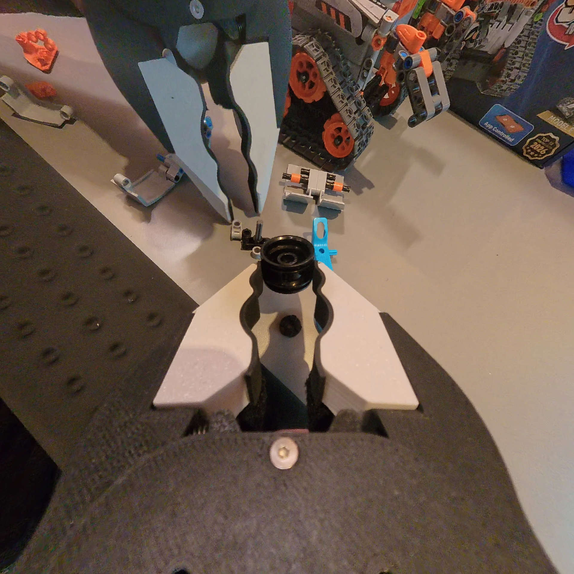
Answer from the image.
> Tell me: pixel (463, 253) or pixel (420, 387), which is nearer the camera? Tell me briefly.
Pixel (420, 387), I think.
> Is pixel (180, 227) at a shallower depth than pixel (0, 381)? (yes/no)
No.
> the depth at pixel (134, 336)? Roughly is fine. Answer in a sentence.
I'd say 5 inches.
